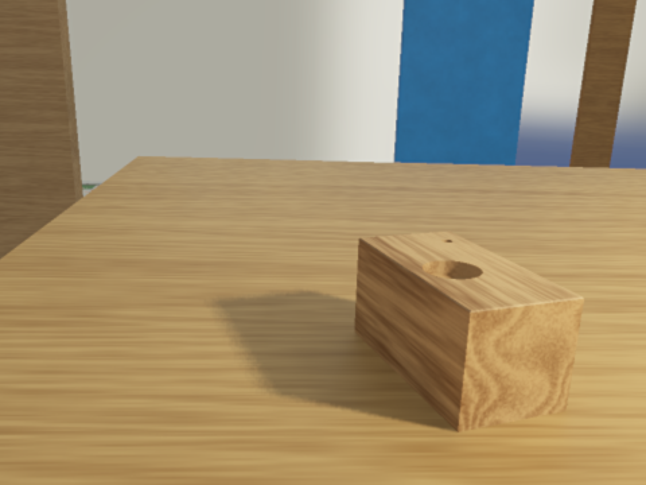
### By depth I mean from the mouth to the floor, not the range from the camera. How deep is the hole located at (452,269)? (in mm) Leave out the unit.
6

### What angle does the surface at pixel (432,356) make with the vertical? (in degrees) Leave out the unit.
0

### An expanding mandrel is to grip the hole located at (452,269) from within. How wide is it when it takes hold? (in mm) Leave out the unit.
23

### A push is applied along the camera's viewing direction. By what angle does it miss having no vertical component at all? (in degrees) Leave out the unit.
16

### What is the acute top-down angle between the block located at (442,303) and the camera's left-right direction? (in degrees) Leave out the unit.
69

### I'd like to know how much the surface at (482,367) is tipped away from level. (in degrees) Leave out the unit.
90

